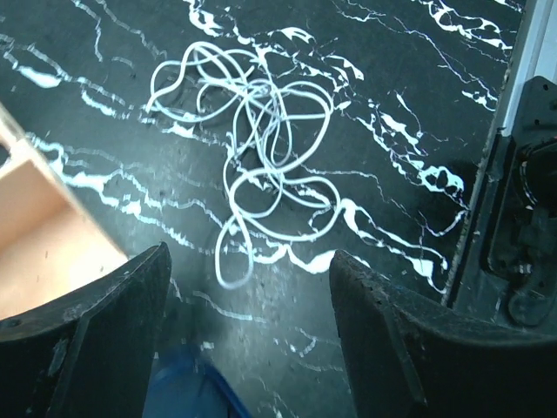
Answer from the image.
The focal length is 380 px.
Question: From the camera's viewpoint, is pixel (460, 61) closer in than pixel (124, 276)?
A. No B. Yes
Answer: A.

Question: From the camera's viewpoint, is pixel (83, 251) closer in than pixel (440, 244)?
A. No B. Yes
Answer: B.

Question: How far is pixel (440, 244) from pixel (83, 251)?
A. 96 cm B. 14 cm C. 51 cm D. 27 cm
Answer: D.

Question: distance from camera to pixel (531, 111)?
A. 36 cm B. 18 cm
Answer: A.

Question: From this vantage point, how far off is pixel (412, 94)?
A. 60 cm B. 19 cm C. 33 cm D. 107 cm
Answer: C.

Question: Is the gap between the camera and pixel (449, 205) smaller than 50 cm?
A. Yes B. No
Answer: A.

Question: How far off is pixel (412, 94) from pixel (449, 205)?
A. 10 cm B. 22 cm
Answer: A.

